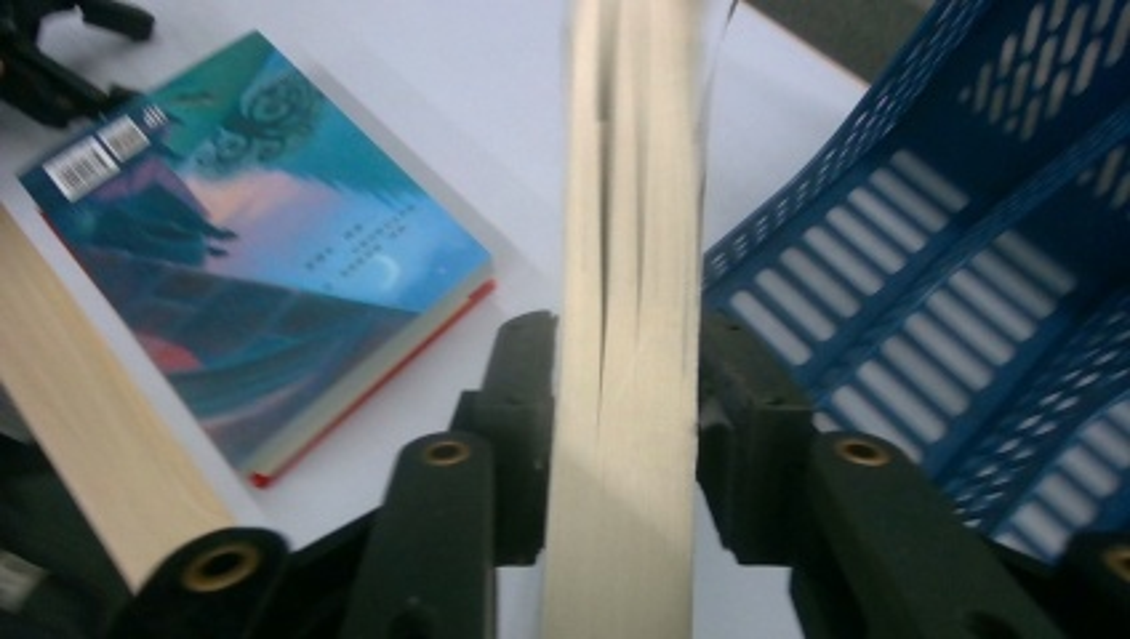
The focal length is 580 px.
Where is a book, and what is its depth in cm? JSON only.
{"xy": [281, 262], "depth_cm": 32.1}
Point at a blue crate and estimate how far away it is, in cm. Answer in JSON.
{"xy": [1006, 360], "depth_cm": 34.9}
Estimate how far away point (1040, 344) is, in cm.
35.3
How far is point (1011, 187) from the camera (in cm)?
37.1
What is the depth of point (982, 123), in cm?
36.1
